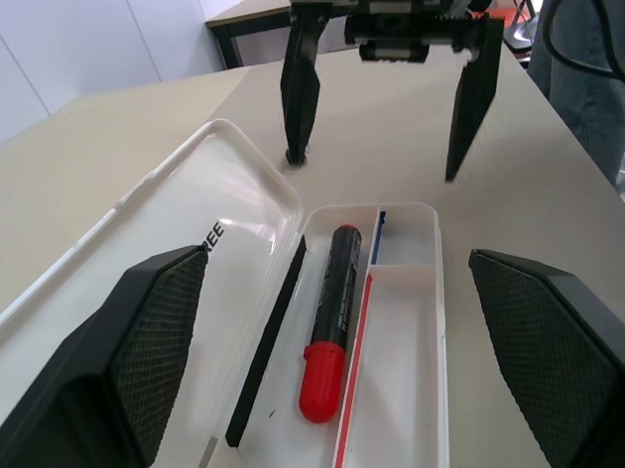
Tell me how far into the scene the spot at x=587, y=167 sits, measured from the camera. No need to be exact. About 28 centimetres
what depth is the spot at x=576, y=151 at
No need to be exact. About 30 centimetres
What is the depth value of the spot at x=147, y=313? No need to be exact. About 7 centimetres
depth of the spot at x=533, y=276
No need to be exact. About 8 centimetres
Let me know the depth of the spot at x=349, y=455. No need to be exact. About 15 centimetres
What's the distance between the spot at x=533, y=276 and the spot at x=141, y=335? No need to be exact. About 7 centimetres
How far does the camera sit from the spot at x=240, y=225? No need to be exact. About 22 centimetres
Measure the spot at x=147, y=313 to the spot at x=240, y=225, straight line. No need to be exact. About 15 centimetres
